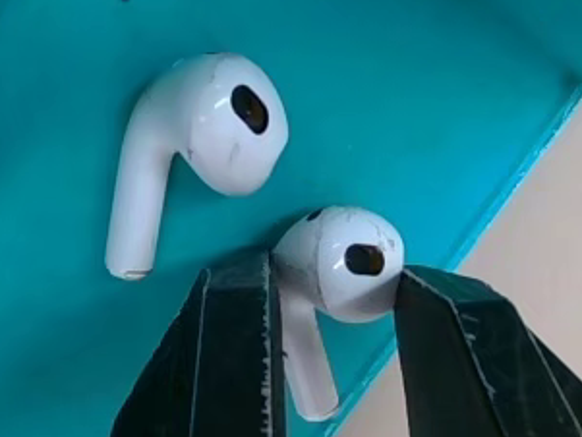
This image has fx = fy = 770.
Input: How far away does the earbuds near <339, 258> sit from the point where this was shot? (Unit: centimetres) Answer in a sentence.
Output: The earbuds near <339, 258> is at a depth of 9.3 centimetres.
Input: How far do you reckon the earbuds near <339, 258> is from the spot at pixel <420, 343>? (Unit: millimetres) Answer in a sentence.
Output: In the real scene, the earbuds near <339, 258> and the spot at pixel <420, 343> are separated by 14 millimetres, point to point.
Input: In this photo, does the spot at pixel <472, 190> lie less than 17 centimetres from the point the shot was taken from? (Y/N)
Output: Y
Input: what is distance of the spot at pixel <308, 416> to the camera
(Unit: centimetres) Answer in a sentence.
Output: In camera coordinates, the spot at pixel <308, 416> has a depth of 10.4 centimetres.
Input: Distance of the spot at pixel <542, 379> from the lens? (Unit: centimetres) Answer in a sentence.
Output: The range from the camera to the spot at pixel <542, 379> is 7.1 centimetres.
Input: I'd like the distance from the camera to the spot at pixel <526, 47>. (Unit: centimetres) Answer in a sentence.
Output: Along the camera's viewing axis, the spot at pixel <526, 47> is 10.7 centimetres out.
